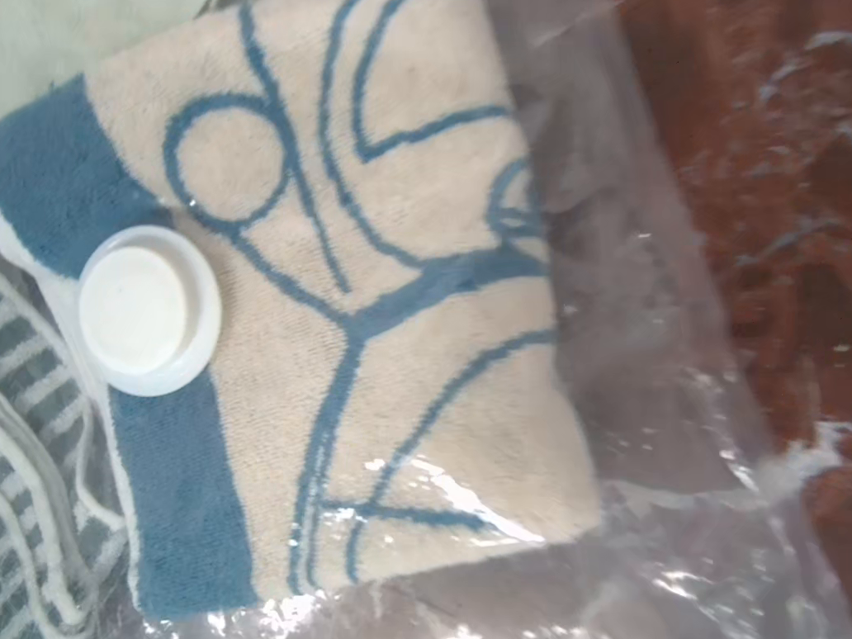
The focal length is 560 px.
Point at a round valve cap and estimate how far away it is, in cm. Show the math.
Position in the image: (145, 309)
Edge pixels: (79, 328), (219, 293)
Span in pixels = √((219 - 79)² + (328 - 293)²) = 144 px
True span ≈ 4.2 cm
Depth = focal length · true span / span in pixels = 560 · 4.2 / 144 = 16.3 cm
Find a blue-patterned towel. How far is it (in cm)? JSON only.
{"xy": [376, 292], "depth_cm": 15.7}
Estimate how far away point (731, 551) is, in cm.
18.8
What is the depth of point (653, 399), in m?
0.193
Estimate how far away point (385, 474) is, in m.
0.161
